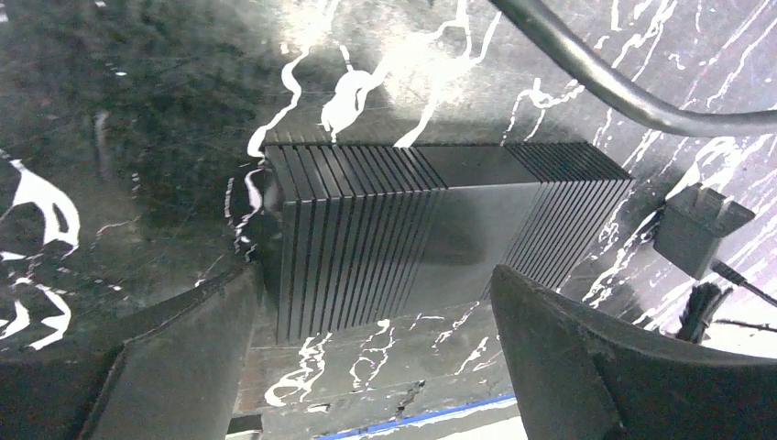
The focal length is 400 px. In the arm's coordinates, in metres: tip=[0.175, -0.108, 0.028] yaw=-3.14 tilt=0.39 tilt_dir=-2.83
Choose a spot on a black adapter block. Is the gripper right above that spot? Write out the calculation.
Black adapter block: pixel (705, 215)
Spot straight below the gripper: (375, 270)
Gap right in the picture ~ 0.199 m
Gap up in the picture ~ -0.034 m (measured parallel to the ground, though from here the point appears above the landing spot)
Picture right, in the arm's axes = (cos(yaw), sin(yaw)) = (cos(-3.14), sin(-3.14)) = (-1.000, -0.002)
Picture up, in the arm's axes = (-sin(yaw), cos(yaw)) = (0.002, -1.000)
Move = gap right * picture right + gap up * picture up = 0.199 * (-1.000, -0.002) + (-0.034) * (0.002, -1.000) = (-0.199, 0.034) m
Target = tip + move = (0.175, -0.108) + (-0.199, 0.034) = (-0.024, -0.074) m
Length of the move = sqrt((-0.199)**2 + 0.034**2) = 0.202 m
Lined up (within 0.02 m)? 0.202 >= 0.02, so no
